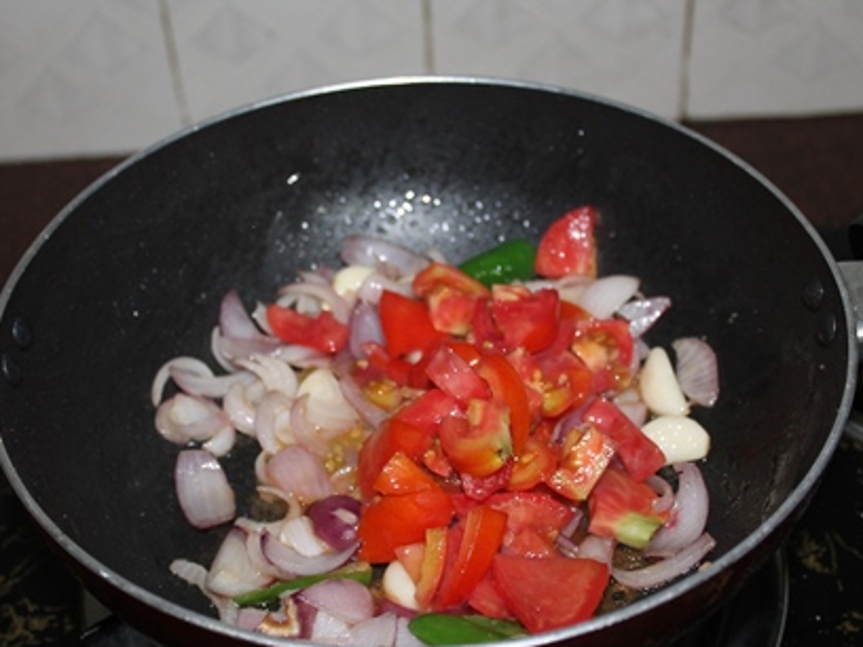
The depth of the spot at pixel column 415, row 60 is 0.844 m.
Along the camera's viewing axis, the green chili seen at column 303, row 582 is 0.595 m out.
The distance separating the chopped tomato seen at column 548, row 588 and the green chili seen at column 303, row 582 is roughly 0.085 m.
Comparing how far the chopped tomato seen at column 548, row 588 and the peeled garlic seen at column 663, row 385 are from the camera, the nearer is the chopped tomato.
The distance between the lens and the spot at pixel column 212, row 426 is 0.665 m.
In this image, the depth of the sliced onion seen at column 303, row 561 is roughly 0.599 m.
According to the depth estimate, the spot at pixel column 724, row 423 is 0.648 m from the camera.
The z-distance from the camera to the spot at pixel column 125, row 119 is 0.870 m.
